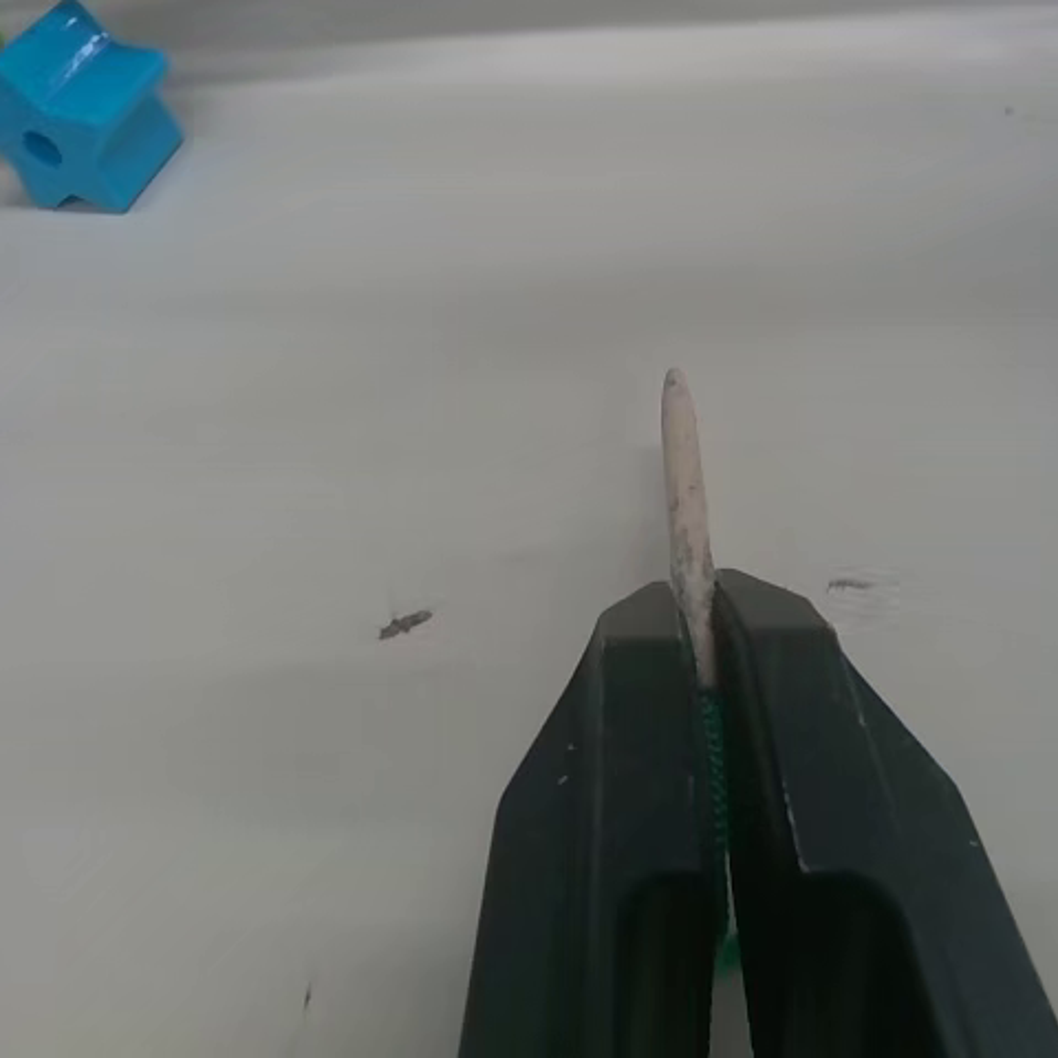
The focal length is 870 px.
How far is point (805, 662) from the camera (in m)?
0.07
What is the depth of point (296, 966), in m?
0.09
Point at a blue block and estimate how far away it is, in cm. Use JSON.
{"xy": [71, 109], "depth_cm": 16.6}
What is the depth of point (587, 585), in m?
0.12
